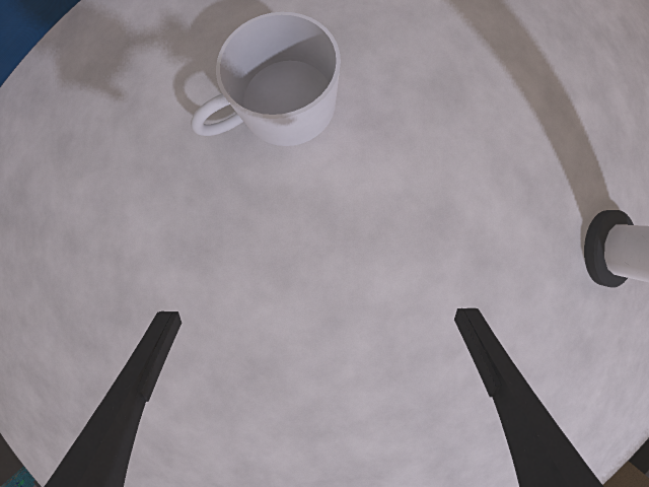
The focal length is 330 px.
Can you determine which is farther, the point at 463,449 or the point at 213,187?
the point at 463,449

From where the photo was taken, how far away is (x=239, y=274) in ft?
0.960

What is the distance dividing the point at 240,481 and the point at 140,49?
49.4 cm

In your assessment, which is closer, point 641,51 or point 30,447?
point 641,51

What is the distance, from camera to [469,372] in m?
0.301

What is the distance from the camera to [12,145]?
28.0 centimetres

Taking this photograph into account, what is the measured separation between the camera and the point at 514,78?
282mm

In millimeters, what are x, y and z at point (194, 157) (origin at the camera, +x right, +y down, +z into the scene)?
(-121, -79, 285)

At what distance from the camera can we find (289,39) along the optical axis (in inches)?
9.29

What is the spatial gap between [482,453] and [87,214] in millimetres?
517

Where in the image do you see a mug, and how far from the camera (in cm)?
(276, 79), 27.8 cm

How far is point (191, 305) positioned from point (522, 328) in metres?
0.336

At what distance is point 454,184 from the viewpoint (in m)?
0.289

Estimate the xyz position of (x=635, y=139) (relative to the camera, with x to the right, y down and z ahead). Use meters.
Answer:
(0.410, -0.137, 0.287)

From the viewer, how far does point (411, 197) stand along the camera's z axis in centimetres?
29.0

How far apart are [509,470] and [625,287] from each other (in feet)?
0.908

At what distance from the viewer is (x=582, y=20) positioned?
276 millimetres
